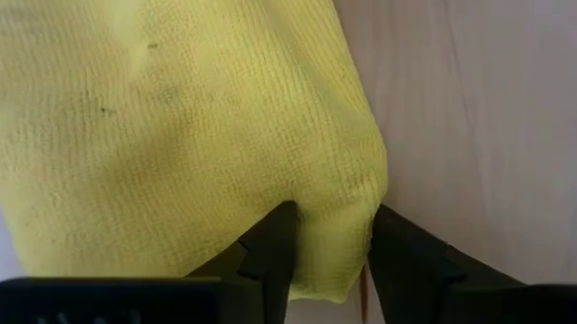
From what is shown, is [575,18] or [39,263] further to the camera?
[39,263]

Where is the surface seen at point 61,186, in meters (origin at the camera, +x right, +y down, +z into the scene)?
(-0.079, 0.008, 0.114)

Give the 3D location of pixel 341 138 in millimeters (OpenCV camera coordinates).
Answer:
(17, -7, 101)

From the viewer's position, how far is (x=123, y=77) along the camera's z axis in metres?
0.123

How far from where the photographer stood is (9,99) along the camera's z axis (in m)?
0.122

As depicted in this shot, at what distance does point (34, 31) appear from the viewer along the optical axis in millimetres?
128

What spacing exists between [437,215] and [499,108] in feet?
0.124

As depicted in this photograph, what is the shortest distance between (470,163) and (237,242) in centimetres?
7.2

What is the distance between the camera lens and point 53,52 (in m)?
0.127

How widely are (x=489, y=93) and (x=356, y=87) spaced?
0.041 meters

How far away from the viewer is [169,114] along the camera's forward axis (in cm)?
11.7

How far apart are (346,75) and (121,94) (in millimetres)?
83

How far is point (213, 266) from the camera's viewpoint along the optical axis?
0.064 meters

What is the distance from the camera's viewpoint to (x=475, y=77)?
0.097m

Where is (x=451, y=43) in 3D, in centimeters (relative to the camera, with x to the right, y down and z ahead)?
(5.2, -3.8, 10.0)

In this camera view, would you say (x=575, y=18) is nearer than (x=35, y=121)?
Yes

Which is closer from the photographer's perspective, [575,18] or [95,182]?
[575,18]

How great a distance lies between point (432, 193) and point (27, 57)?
155 mm

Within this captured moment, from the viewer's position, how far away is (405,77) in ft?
0.336

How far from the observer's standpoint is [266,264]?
0.210 ft

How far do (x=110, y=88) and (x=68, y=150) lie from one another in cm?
2.7
